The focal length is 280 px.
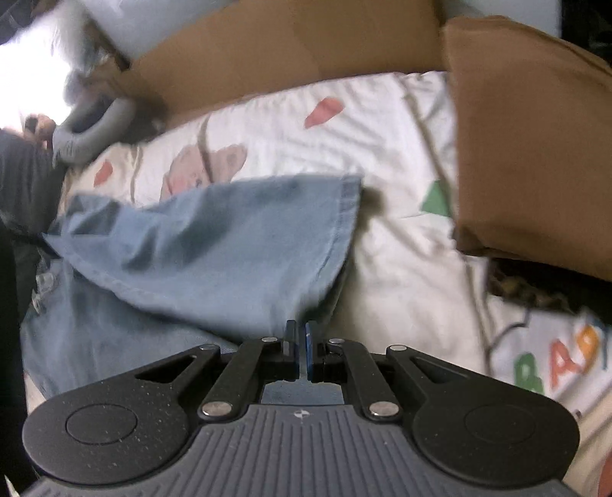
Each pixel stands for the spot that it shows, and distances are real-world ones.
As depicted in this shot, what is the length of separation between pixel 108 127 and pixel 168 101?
0.18m

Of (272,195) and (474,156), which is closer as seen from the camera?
(474,156)

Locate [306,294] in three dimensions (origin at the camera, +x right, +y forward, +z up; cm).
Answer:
(0.1, 23.6, -2.8)

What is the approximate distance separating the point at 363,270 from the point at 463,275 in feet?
0.29

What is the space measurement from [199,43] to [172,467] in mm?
672

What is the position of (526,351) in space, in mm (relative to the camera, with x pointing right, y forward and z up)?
(170, 162, -70)

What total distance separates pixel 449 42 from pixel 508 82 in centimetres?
12.6

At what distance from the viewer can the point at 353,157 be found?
327mm

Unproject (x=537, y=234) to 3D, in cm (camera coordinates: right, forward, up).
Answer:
(15.3, 14.0, 1.7)

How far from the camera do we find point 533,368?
0.508ft

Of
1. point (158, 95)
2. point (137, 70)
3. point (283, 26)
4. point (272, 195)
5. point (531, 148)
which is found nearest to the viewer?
point (531, 148)

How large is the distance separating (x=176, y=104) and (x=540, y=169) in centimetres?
81.5

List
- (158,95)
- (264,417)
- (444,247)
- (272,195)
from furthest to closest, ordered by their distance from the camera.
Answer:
(158,95) > (272,195) > (444,247) > (264,417)

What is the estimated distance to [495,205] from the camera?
152mm

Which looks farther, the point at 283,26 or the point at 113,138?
the point at 113,138

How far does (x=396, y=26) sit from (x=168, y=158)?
48.8cm

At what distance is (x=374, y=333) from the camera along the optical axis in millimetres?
219

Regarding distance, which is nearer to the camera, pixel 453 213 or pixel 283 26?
pixel 453 213

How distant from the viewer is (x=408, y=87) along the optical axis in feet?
1.11

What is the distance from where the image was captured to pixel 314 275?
0.25 m

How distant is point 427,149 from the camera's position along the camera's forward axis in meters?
0.28

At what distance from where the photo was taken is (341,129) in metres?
0.36

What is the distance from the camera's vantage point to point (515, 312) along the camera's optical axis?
0.17 m
